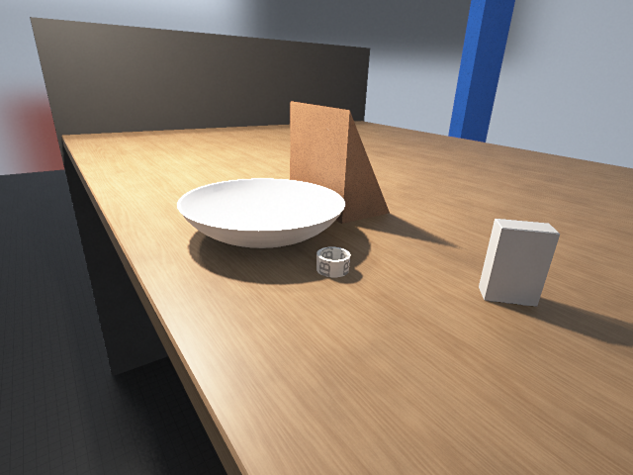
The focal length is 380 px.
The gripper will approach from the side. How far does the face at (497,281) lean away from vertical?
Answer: ~0°
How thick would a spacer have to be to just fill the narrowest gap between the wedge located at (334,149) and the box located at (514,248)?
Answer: ~192 mm
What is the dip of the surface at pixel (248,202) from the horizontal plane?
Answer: ~37°
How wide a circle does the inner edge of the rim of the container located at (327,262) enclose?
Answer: ~26 mm
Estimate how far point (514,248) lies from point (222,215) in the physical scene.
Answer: ~327 mm
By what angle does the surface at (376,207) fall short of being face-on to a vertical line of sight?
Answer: ~90°
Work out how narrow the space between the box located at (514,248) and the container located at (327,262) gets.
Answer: ~121 mm
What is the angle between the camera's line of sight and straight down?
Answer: ~67°
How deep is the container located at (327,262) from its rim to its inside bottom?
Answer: ~13 mm
